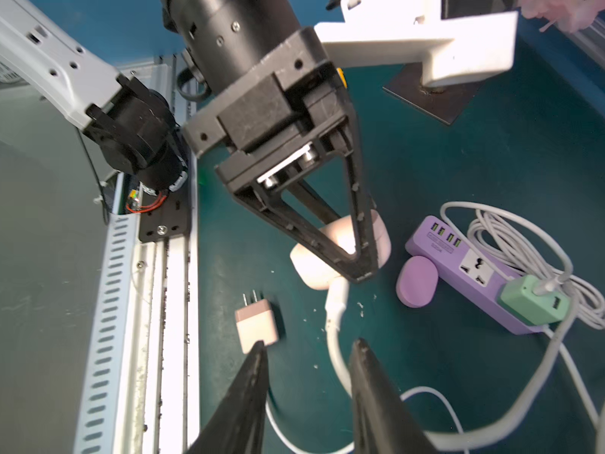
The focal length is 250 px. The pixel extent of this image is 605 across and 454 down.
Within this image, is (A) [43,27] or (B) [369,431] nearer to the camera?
(B) [369,431]

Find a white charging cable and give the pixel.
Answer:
(333, 354)

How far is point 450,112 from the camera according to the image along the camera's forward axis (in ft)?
1.50

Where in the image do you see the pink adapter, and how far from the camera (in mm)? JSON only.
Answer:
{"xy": [255, 330], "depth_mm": 305}

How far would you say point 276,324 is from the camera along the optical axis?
0.33 meters

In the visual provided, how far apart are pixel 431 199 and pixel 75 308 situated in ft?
1.70

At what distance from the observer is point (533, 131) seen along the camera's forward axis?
43.9 centimetres

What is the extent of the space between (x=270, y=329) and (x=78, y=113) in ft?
0.97

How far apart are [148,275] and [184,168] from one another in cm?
15.7

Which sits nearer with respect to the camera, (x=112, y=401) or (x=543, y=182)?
(x=112, y=401)

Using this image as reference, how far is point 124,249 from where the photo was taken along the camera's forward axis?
37.3 cm

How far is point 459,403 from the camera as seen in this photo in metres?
0.29

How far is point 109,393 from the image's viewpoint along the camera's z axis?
303 mm

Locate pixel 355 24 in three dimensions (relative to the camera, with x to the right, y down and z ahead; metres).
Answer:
(0.023, -0.083, 0.107)

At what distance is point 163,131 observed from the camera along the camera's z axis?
12.22 inches

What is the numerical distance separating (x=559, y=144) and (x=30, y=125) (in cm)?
96.7

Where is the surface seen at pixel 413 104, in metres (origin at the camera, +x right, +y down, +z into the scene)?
(0.212, -0.219, 0.471)

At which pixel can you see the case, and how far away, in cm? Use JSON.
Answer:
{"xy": [310, 267], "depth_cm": 15.6}

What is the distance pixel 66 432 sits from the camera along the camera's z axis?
289 millimetres

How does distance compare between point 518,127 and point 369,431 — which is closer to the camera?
point 369,431
